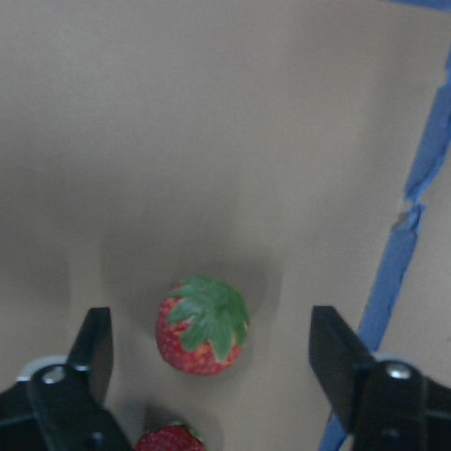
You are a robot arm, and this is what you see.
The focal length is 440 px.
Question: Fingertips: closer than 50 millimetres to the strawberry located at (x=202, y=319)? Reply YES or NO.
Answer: YES

